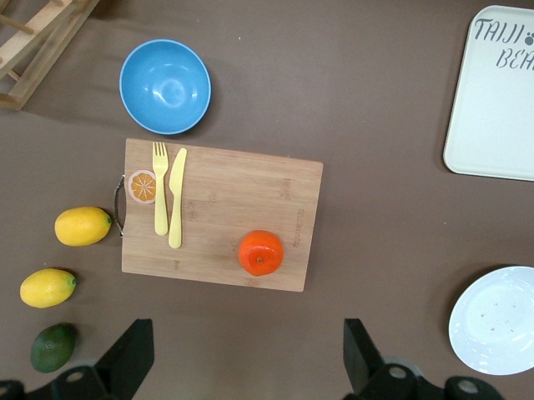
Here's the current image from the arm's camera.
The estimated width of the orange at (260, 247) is 3 inches.
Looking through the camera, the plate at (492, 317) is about 24 inches away.
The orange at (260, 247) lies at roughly 20 inches from the camera.
